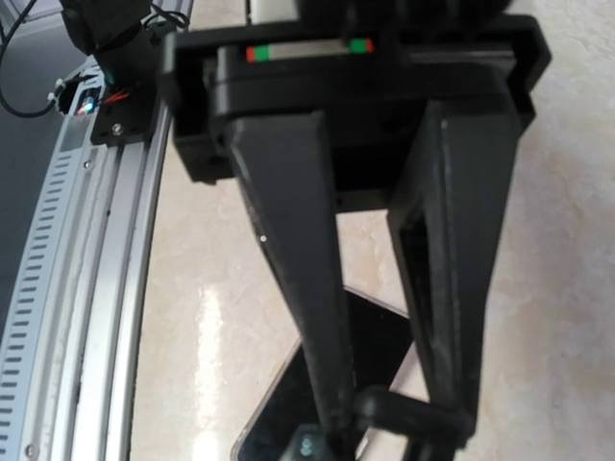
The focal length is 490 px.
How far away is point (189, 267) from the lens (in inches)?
15.54

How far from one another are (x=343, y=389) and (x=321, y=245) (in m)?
0.033

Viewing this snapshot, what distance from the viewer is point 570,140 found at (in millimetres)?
403

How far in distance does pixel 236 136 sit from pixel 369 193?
0.197 feet

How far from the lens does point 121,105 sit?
0.498 metres

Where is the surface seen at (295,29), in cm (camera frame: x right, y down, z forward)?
(-0.2, -4.8, 11.1)

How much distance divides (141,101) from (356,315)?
325mm

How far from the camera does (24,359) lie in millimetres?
369

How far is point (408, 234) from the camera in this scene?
0.467 ft

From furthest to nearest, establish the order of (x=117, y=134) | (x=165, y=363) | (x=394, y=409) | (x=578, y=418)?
(x=117, y=134)
(x=165, y=363)
(x=578, y=418)
(x=394, y=409)

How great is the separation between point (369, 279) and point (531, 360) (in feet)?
0.430

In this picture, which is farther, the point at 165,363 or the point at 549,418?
the point at 165,363

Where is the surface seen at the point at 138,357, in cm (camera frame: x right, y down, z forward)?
(-12.6, 9.8, 35.9)

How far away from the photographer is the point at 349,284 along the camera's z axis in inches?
14.42

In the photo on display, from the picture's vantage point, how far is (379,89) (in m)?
0.105

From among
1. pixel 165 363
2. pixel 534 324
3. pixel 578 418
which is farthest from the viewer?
pixel 165 363

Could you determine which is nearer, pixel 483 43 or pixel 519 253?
pixel 483 43

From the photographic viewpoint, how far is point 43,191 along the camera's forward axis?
1.524 feet

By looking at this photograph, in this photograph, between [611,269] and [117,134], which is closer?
[611,269]

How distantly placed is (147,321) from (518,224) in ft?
0.997

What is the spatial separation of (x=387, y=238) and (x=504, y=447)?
17.5 centimetres

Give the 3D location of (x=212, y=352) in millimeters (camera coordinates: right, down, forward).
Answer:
(-66, 90, 354)

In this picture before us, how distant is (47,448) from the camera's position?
1.077 ft
